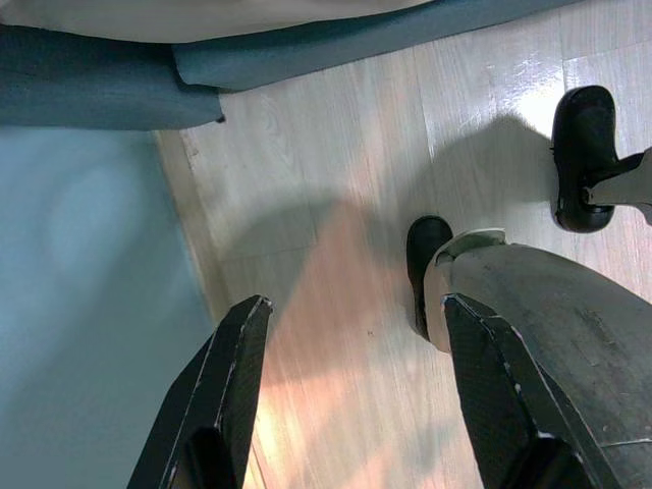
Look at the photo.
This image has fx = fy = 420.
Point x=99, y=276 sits 48.0 centimeters from the camera.
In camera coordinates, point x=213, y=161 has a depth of 63.2 centimeters.
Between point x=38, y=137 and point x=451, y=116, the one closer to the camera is point x=38, y=137.
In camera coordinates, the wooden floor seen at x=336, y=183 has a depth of 61.6 centimeters.
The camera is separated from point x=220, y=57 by 41.7 centimeters.
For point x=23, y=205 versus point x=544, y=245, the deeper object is point x=544, y=245.
